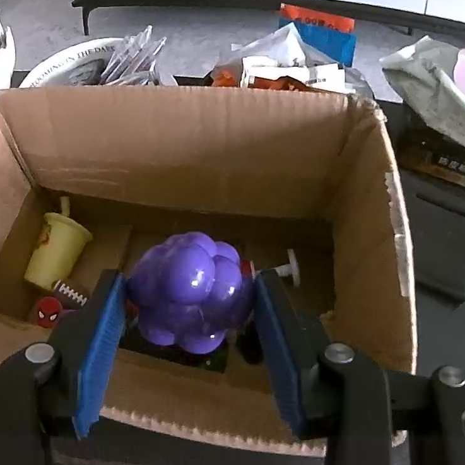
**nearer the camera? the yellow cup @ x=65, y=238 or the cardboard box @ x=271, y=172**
The cardboard box is closer to the camera.

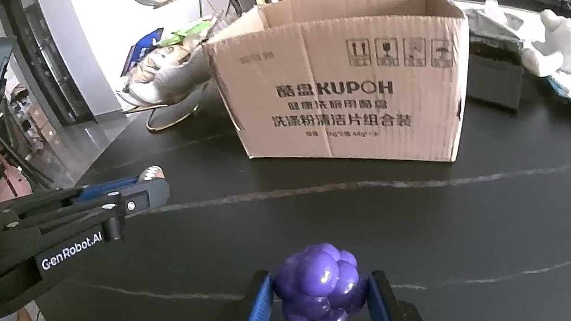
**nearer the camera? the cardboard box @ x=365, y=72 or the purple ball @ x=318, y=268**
The purple ball is closer to the camera.

